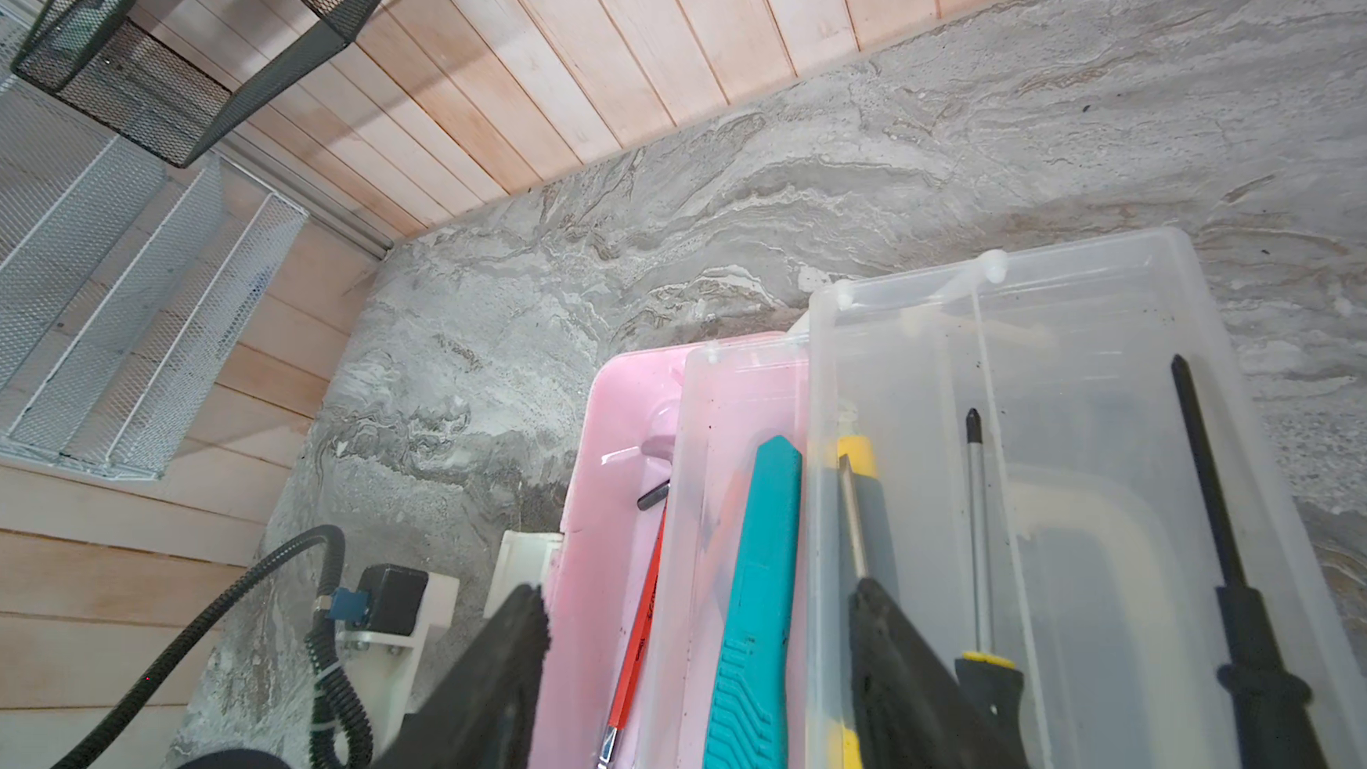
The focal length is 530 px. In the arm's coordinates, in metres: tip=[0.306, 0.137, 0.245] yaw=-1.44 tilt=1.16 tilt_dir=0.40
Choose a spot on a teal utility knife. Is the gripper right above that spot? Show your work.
Teal utility knife: at (746, 723)
Spot straight below the gripper: (924, 671)
Gap right in the image ≈ -0.055 m
Gap up in the image ≈ -0.018 m
Image right, in the arm's axes = (cos(yaw), sin(yaw)) = (cos(-1.44), sin(-1.44)) = (0.130, -0.991)
Image up, in the arm's axes = (-sin(yaw), cos(yaw)) = (0.991, 0.130)
Move = gap right * image right + gap up * image up = -0.055 * (0.130, -0.991) + (-0.018) * (0.991, 0.130) = (-0.025, 0.052) m
Goal = tip + move = (0.306, 0.137) + (-0.025, 0.052) = (0.281, 0.189) m
Distance to move = sqrt((-0.025)^2 + 0.052^2) = 0.058 m
Lined up (within 0.02 m)? 0.058 >= 0.02, so no
